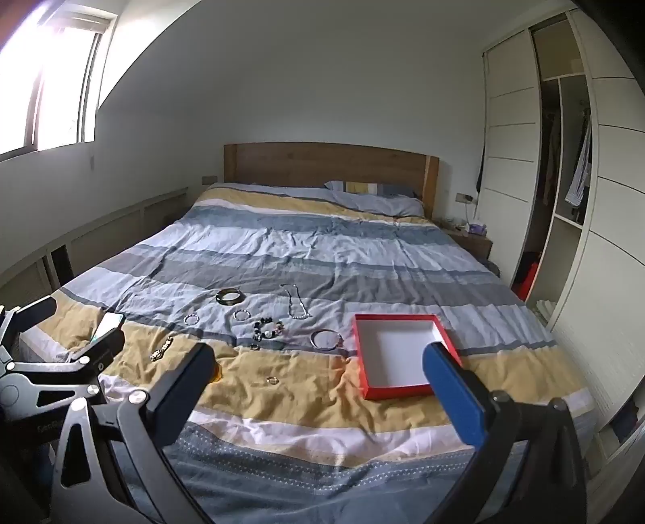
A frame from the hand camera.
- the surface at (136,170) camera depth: 1.37 m
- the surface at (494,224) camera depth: 1.68 m
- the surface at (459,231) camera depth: 1.85 m
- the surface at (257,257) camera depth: 0.90 m
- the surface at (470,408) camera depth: 0.07 m
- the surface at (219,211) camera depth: 1.45 m
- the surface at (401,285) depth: 0.76 m
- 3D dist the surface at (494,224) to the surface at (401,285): 1.59 m
